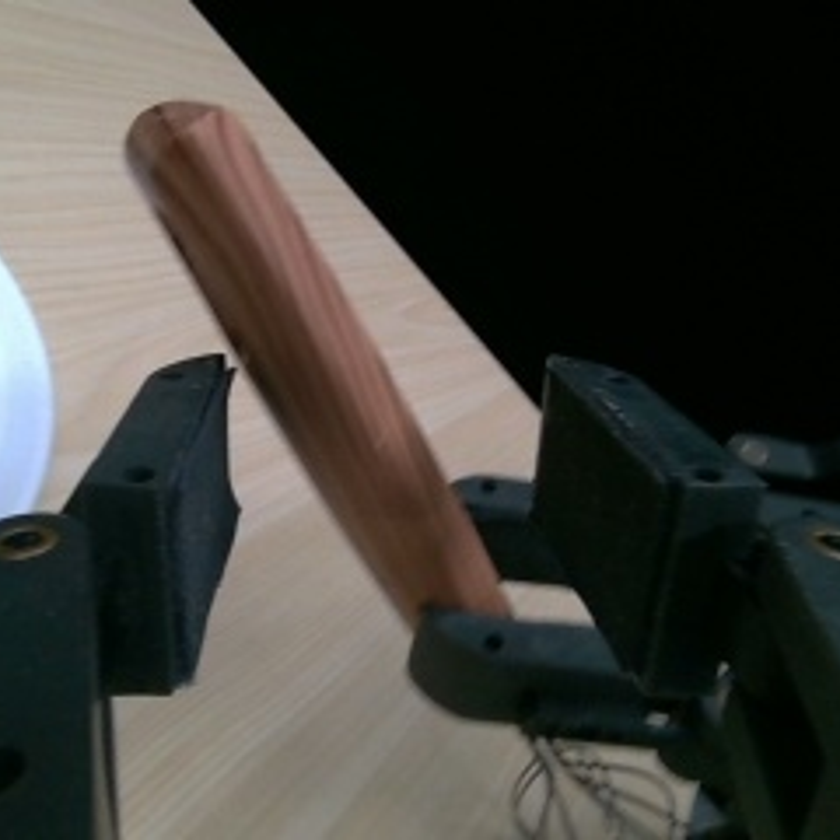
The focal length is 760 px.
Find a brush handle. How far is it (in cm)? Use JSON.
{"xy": [229, 218], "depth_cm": 10.0}
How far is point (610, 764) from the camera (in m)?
0.291
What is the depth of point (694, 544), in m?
0.078
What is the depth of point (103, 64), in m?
0.392
